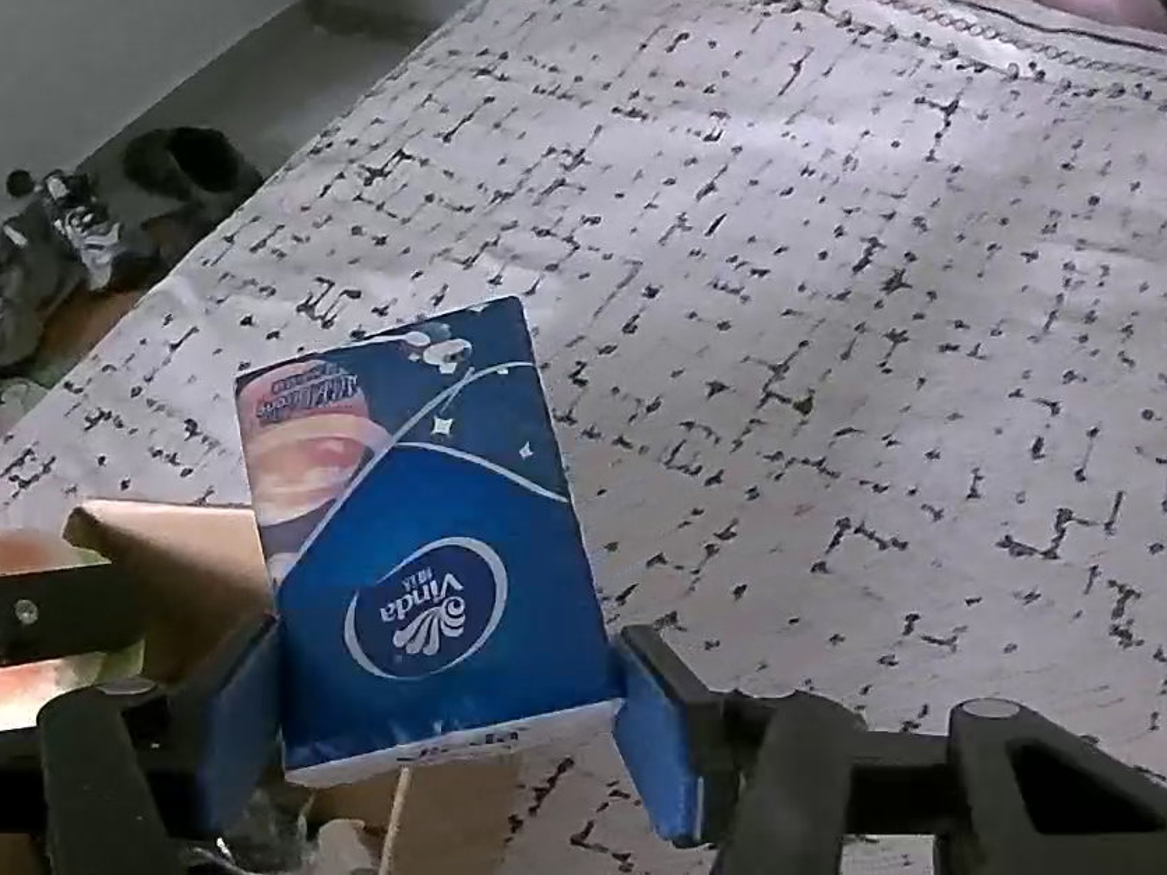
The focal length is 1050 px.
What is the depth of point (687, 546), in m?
0.394
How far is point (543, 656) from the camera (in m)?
0.129
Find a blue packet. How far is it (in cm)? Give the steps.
Position in the image: (406, 473)
Opposite edges: (272, 578), (572, 508)
Size in the image = √((572 - 272)² + (578 - 508)²) = 308 px
Physical size ≈ 4.2 cm
Distance from the camera = focal length × physical size / size in the image = 1050 × 4.2 / 308 = 14.3 cm
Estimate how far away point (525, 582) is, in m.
0.134
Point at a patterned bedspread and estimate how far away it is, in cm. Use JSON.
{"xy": [973, 342], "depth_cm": 42.1}
